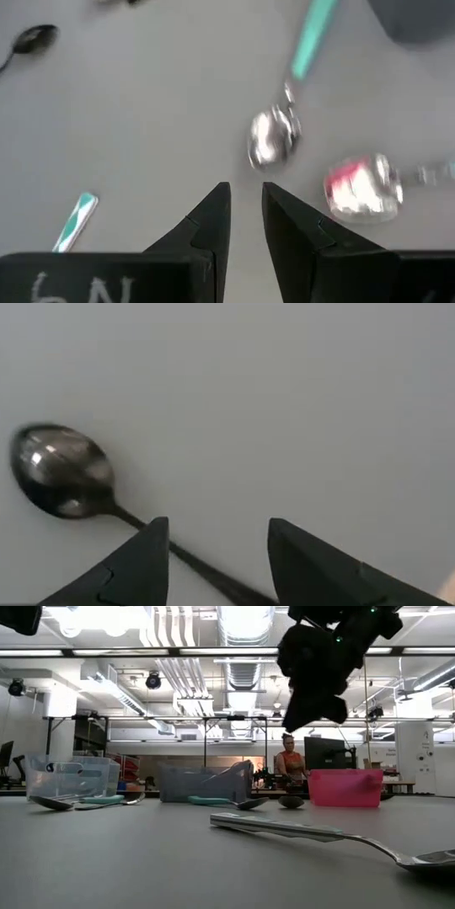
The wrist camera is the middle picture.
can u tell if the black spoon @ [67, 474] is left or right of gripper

It's left for the black spoon @ [67, 474].

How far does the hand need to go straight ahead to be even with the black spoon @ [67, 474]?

Around 2.2 in forward.

